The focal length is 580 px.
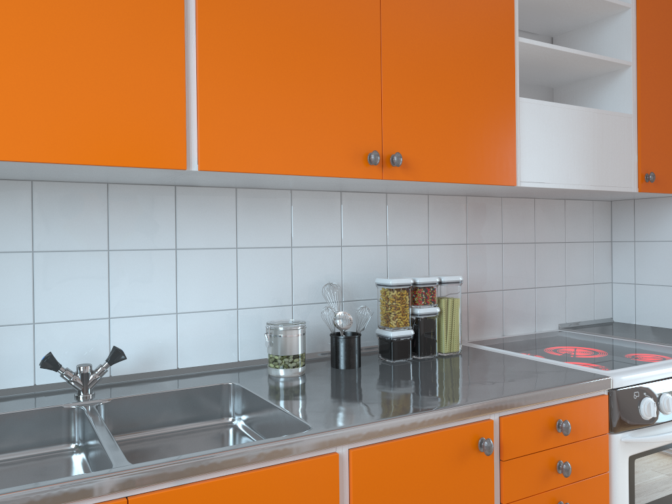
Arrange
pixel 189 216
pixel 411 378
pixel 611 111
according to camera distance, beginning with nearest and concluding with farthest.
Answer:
1. pixel 411 378
2. pixel 189 216
3. pixel 611 111

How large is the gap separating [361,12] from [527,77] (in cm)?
101

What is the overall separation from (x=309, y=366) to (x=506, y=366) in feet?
1.93

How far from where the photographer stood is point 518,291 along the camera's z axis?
2360 mm

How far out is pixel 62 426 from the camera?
138 centimetres

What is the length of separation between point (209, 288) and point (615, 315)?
1.91 meters

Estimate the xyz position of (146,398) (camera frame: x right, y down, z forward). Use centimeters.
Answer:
(-44, 39, 148)

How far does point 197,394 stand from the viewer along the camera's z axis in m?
1.54

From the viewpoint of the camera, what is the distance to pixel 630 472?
163 centimetres

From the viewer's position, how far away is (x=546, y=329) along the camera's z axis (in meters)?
2.44

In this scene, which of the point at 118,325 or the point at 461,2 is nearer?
the point at 118,325

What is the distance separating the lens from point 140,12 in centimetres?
129

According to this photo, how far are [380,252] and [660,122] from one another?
3.99 ft

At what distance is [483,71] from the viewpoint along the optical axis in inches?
70.2

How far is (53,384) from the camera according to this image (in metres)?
1.53

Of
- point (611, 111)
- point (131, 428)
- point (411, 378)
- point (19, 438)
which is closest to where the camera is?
point (19, 438)

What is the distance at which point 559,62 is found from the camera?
2.10m

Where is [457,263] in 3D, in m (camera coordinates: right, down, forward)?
(0.53, 0.07, 2.20)

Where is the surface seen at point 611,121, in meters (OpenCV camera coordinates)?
(1.06, -0.45, 2.10)

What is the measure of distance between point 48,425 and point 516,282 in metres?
1.76

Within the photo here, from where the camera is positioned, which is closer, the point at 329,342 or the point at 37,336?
the point at 37,336

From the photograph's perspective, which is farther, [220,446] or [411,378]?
[411,378]

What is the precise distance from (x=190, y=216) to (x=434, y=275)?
838 millimetres
